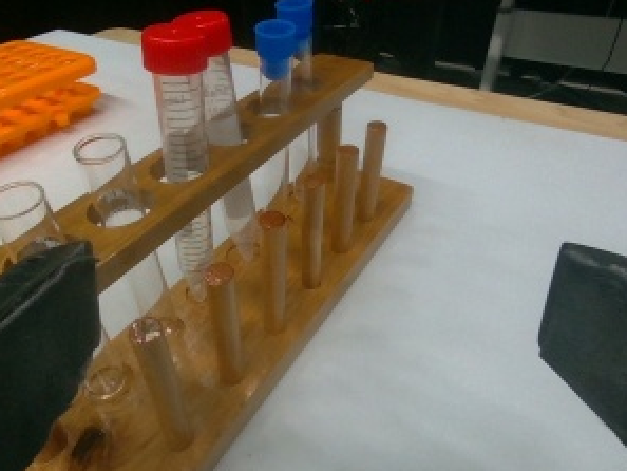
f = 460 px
Which is nearest the camera out of the point at (195, 36) and the wooden rack at (269, 288)? Reply in plain English.
The point at (195, 36) sits closer.

Does the gap between the lens and the point at (127, 347) exceed 29 centimetres? Reply YES or NO.
NO

Is it the point at (277, 410) or the point at (364, 338) that's closer to the camera? Reply in plain English.
It's the point at (277, 410).

